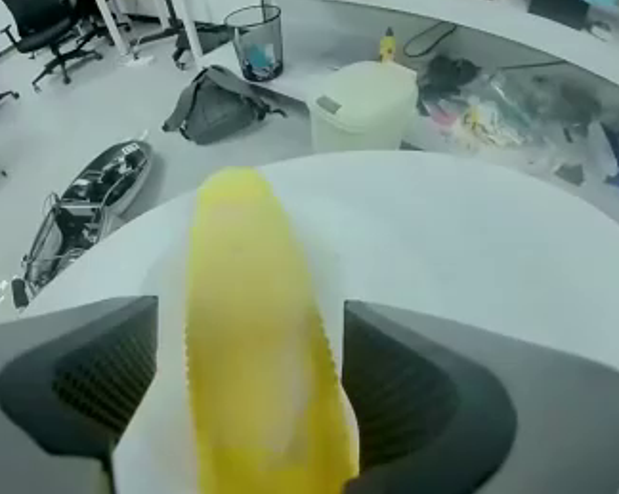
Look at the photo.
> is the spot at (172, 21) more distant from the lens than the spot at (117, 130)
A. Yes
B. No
A
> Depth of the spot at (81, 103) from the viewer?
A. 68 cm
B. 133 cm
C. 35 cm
B
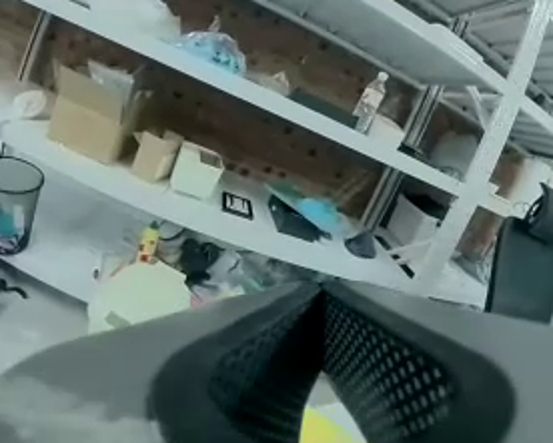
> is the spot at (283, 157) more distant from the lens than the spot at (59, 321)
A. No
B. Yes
B
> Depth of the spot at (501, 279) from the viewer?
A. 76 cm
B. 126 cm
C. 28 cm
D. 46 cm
A
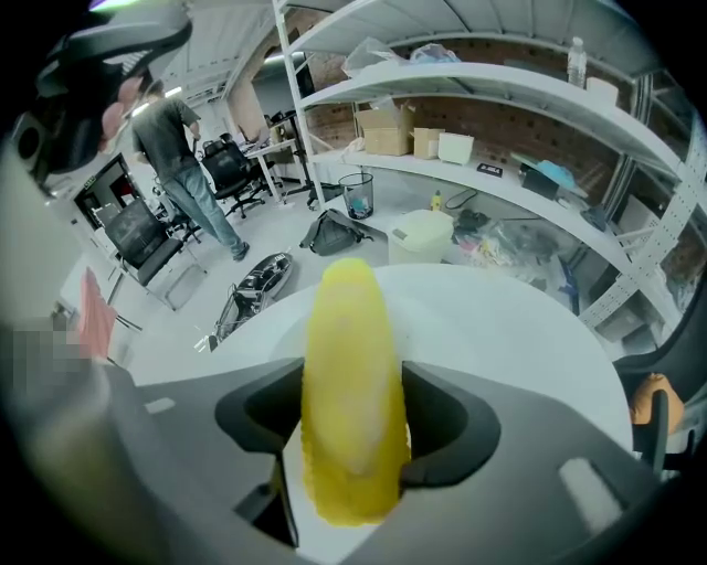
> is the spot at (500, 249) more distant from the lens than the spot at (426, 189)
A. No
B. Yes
A
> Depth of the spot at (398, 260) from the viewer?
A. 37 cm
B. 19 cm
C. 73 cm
C
